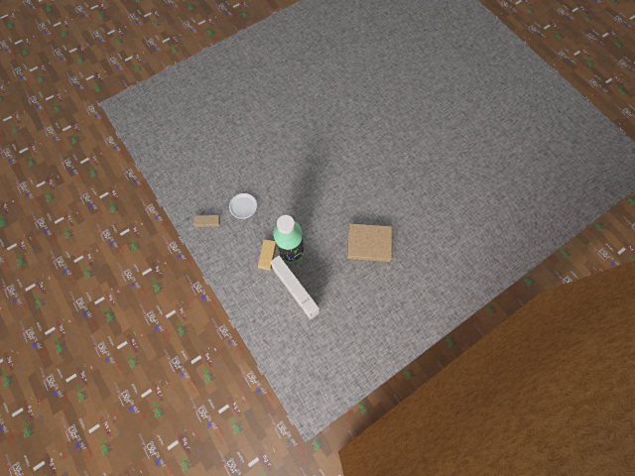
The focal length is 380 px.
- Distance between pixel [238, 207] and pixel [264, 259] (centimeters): 14.2
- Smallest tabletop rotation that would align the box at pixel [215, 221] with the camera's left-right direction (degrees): 2
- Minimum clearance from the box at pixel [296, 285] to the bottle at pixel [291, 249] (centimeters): 1.0
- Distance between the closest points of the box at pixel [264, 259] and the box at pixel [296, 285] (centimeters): 0.7
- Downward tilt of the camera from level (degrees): 71
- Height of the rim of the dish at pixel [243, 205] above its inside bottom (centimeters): 0.8
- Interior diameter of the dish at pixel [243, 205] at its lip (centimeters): 5.7
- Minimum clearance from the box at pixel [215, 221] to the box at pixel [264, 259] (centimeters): 10.7
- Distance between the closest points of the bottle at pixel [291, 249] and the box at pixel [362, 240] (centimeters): 9.4
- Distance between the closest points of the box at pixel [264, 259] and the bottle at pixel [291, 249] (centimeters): 0.8
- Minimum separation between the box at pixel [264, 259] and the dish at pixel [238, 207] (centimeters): 6.6
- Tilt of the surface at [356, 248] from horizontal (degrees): 0
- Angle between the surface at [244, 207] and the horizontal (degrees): 0
